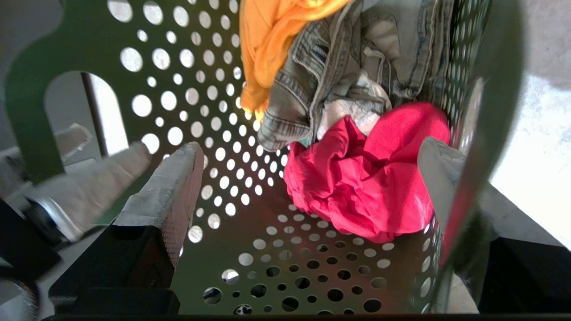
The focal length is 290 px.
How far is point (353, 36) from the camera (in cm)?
33.4
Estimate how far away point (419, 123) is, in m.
0.314
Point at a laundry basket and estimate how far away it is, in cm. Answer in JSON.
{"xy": [270, 263], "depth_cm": 33.7}
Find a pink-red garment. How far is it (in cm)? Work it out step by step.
Position in the image: (355, 184)
Edges: (362, 133), (384, 241)
Span in pixels = √((384 − 362)² + (241 − 133)²) = 110 px
Physical span ≈ 13.4 cm
Depth = focal length × physical span / span in pixels = 290 × 13.4 / 110 = 35.3 cm
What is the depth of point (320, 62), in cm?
33.5
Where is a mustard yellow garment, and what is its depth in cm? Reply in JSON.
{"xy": [274, 19], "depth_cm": 31.8}
